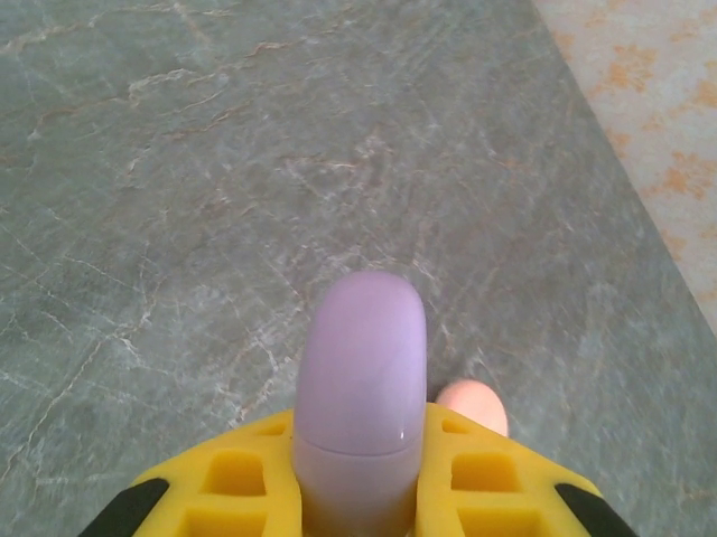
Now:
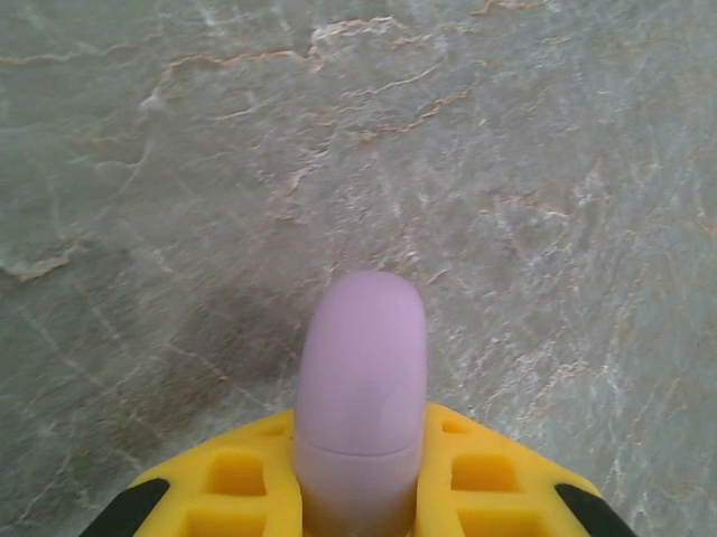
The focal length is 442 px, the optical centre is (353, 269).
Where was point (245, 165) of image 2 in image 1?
[97, 160]
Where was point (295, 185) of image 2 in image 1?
[132, 168]
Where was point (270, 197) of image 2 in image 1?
[116, 176]
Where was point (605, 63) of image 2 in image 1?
[368, 67]
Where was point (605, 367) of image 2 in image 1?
[415, 261]
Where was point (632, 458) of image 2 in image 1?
[460, 324]
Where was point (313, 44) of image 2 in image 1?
[130, 92]
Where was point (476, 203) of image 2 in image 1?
[271, 164]
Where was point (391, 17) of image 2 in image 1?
[183, 69]
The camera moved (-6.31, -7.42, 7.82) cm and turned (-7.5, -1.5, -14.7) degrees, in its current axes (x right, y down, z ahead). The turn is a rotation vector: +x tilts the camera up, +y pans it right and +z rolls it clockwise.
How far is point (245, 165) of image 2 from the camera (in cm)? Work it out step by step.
In image 1: (97, 160)
Lens distortion: small
Without the rotation = (97, 160) rotated by (7.5, 1.5, 14.7) degrees = (144, 35)
Parallax in y = 35 - 165 = -130 px
Pixels from centre = 35 - 269 = -234 px
Depth = (focal length × move down - pixels from centre × move ahead) / parallax = (442 × (-7.42) - (-234) × 7.82) / (-130) = (-3279.64 - (-1829.88)) / (-130) = -1449.76 / (-130) = 11.2 cm
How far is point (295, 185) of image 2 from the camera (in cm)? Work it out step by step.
In image 1: (132, 168)
Lens distortion: small
Without the rotation = (132, 168) rotated by (7.5, 1.5, 14.7) degrees = (177, 53)
Parallax in y = 53 - 185 = -132 px
Pixels from centre = 53 - 269 = -216 px
Depth = (focal length × move down - pixels from centre × move ahead) / parallax = (442 × (-7.42) - (-216) × 7.82) / (-132) = (-3279.64 - (-1689.12)) / (-132) = -1590.52 / (-132) = 12.0 cm
